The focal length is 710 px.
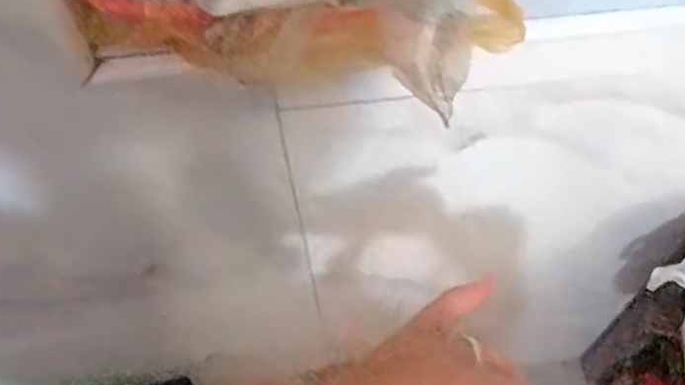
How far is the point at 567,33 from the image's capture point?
0.461m

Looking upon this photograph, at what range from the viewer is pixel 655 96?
53.9 cm

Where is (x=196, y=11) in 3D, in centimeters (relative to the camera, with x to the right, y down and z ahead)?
(-7.5, -9.7, 38.9)

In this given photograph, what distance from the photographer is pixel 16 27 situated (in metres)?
0.730

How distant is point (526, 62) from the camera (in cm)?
48.0

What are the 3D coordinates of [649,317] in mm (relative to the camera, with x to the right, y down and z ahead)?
(494, 200, 1097)

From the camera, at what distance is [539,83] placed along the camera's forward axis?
500 millimetres

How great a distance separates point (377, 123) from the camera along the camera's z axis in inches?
21.49

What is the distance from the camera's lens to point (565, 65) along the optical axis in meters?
0.487

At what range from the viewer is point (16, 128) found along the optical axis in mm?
810

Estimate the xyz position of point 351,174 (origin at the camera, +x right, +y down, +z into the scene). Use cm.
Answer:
(1.1, -1.6, 59.6)

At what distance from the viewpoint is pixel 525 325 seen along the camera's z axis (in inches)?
41.07
